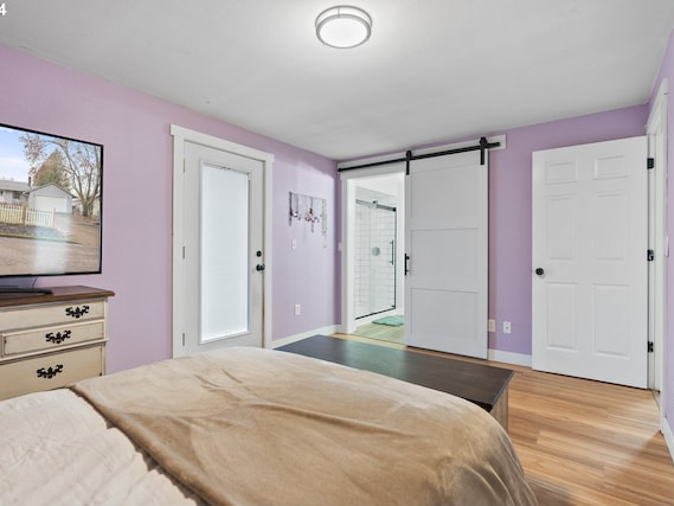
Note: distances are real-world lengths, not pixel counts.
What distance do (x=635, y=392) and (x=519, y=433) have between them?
137 centimetres

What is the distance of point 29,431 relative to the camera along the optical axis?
33.6 inches

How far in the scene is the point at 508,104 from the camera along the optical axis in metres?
3.09

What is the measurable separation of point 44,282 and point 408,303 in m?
3.27

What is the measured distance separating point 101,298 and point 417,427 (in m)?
2.02

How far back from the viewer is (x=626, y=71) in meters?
2.56

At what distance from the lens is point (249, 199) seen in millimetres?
3736

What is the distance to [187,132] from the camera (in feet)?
10.3

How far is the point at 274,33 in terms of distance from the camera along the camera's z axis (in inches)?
82.2

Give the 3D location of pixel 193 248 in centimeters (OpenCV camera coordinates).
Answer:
(-124, -4, 325)

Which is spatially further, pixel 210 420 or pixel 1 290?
pixel 1 290

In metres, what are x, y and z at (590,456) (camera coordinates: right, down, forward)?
(1.33, 1.07, 2.00)

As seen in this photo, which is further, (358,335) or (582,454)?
(358,335)

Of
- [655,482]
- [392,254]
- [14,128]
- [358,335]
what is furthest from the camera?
[392,254]

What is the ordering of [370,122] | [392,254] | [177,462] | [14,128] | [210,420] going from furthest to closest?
[392,254], [370,122], [14,128], [210,420], [177,462]

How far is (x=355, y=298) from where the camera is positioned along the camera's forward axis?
5.23m

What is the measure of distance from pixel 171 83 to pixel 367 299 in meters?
3.97

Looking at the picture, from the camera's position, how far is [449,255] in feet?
13.1

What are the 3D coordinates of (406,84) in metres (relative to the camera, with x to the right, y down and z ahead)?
(0.50, -1.21, 2.72)

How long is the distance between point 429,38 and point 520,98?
1.24 meters

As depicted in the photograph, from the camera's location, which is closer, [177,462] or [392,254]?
[177,462]

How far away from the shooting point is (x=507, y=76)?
2603mm

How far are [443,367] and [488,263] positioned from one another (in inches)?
79.9
